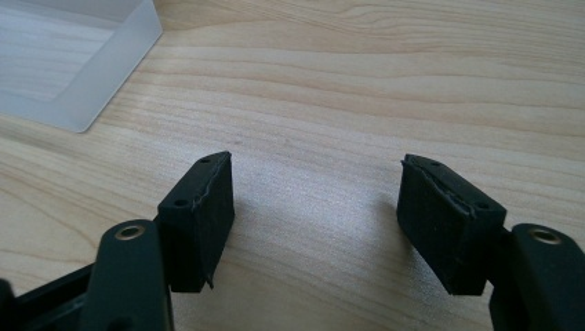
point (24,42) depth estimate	15 cm.
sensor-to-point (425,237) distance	8 cm.
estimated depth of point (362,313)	9 cm.
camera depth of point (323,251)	10 cm.
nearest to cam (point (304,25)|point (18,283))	Point (18,283).
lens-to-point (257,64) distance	14 cm.
